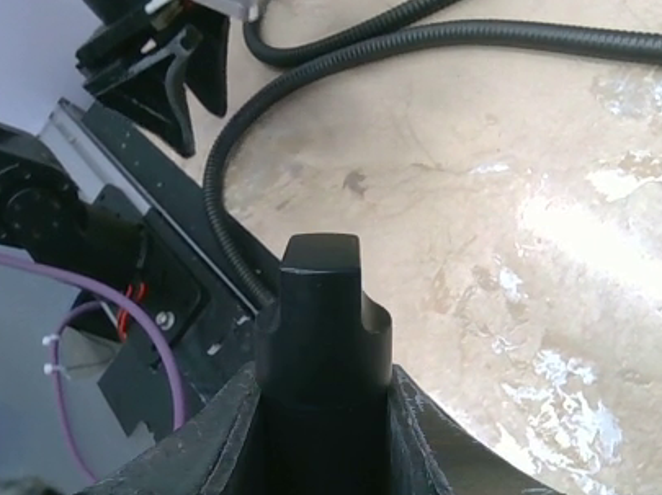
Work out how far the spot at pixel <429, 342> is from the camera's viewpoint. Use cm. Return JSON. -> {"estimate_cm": 34.2}
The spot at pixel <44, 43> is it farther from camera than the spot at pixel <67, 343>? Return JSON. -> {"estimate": true}
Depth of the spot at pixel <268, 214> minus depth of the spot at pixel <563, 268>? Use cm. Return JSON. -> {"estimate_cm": 14.3}
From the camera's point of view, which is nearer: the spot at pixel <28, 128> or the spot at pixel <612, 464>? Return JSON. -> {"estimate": "spot at pixel <612, 464>"}
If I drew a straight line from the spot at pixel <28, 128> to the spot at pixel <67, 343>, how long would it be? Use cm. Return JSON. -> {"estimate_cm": 30.1}
